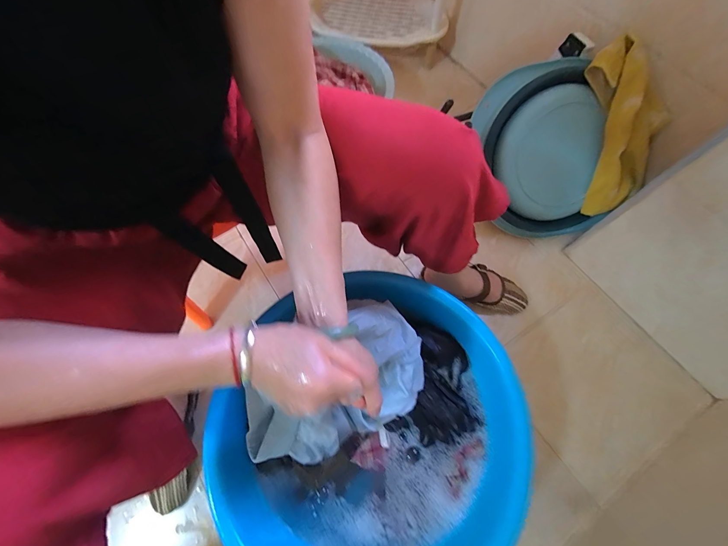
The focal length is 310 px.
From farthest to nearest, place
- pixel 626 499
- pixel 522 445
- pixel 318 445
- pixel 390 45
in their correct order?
pixel 390 45 → pixel 626 499 → pixel 522 445 → pixel 318 445

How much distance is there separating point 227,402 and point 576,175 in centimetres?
82.5

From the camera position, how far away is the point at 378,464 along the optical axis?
53.2 cm

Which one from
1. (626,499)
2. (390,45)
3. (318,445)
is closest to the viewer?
(318,445)

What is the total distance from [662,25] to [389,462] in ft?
3.291

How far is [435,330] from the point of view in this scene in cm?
58.6

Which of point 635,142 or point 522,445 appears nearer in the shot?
point 522,445

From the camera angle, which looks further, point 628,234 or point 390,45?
point 390,45

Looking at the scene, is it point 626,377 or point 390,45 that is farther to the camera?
point 390,45

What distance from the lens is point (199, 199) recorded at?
0.380 m

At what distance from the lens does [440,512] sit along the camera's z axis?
0.503m

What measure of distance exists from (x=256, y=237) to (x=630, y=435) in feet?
2.698

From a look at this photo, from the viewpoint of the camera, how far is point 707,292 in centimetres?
57.9

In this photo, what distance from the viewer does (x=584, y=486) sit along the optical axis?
1.918 feet

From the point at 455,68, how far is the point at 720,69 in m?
0.652

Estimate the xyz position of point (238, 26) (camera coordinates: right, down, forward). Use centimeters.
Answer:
(-8.3, -16.3, 20.6)

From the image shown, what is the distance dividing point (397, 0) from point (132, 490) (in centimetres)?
131.8

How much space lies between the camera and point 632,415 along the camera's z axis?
2.113 ft

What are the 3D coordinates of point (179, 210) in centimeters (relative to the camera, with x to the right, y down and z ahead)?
(-22.2, -7.5, 37.2)

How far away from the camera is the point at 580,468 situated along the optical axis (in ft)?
1.990

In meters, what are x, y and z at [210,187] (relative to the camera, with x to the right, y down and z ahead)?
(-0.190, -0.106, 0.385)

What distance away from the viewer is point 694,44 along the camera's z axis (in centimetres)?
55.6

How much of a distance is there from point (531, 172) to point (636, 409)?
1.802 ft
